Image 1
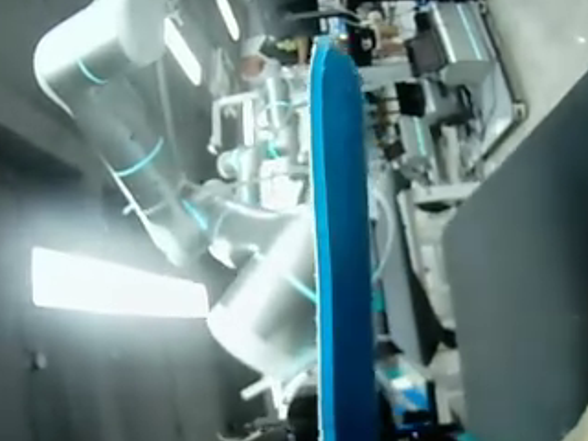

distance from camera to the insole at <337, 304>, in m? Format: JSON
{"estimate_m": 0.07}

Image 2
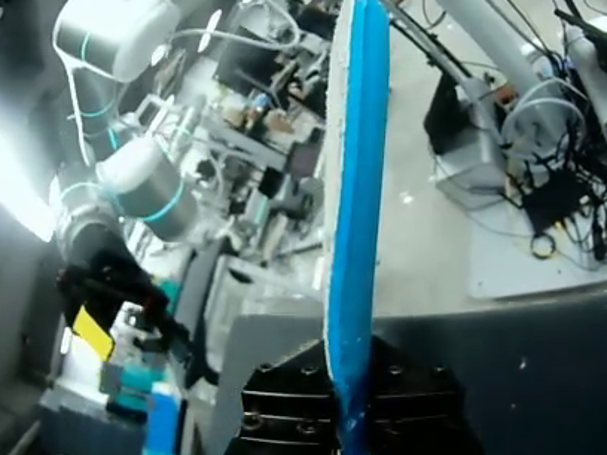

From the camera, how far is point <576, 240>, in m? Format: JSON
{"estimate_m": 0.62}

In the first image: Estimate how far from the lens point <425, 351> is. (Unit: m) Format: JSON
{"estimate_m": 1.19}

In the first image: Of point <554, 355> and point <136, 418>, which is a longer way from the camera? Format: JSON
{"estimate": "point <136, 418>"}

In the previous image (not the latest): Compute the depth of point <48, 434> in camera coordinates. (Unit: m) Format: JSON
{"estimate_m": 2.03}

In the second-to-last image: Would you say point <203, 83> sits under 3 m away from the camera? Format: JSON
{"estimate": false}

